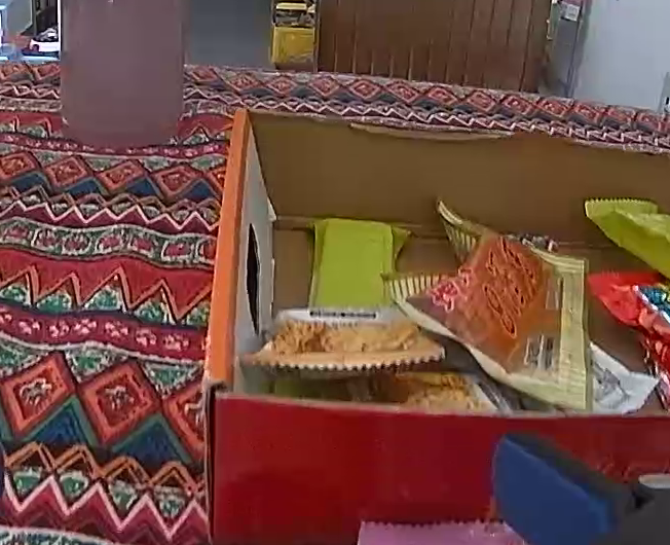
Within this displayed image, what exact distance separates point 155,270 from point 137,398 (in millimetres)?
95

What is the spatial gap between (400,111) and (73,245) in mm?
324

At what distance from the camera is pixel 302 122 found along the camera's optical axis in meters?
0.398

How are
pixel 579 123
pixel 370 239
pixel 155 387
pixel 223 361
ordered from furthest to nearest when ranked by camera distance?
1. pixel 579 123
2. pixel 370 239
3. pixel 155 387
4. pixel 223 361

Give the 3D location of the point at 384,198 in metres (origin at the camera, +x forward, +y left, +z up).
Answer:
(0.423, -0.028, 0.040)

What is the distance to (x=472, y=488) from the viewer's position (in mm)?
228

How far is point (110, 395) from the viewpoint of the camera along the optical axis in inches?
11.58

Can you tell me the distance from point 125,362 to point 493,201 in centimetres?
22.6

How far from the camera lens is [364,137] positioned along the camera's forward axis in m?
0.404

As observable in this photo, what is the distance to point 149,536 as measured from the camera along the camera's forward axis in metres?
0.241

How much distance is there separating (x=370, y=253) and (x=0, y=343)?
0.177m

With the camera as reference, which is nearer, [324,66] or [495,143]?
[495,143]

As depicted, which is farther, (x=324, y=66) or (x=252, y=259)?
(x=324, y=66)

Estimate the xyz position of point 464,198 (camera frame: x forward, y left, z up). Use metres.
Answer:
(0.426, -0.073, 0.041)

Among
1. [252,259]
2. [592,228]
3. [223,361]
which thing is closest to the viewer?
[223,361]

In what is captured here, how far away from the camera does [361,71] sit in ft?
3.976

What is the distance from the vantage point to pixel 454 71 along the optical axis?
1.213 m

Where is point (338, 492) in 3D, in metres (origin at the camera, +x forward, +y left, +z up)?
(0.225, -0.002, -0.066)

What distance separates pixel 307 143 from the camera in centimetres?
40.3

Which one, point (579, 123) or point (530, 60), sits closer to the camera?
point (579, 123)

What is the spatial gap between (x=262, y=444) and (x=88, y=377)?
0.386 ft

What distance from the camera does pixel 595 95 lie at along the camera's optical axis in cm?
195.0

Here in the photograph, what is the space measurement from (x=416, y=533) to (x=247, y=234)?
0.136 meters
